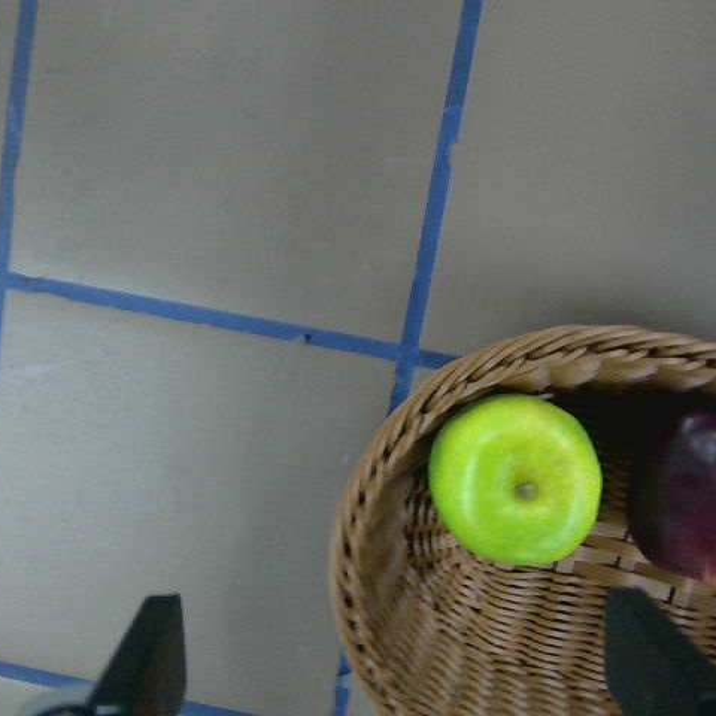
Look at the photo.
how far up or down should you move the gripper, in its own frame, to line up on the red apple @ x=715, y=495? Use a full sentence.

In gripper coordinates, the vertical correction needed to align with the red apple @ x=715, y=495 is 2.1 cm down.

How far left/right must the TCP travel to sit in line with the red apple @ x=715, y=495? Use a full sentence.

For the fingers to line up with the red apple @ x=715, y=495, the hand should shift 15.7 cm right.

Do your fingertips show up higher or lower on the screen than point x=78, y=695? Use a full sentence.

In the 2D image, the fingertips appear higher than point x=78, y=695.

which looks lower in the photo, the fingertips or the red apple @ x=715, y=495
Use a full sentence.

The fingertips are lower in the photo.

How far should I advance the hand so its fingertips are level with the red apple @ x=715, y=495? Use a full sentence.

Projected onto the approach axis, the distance from the fingertips to the red apple @ x=715, y=495 comes to 15.1 cm.

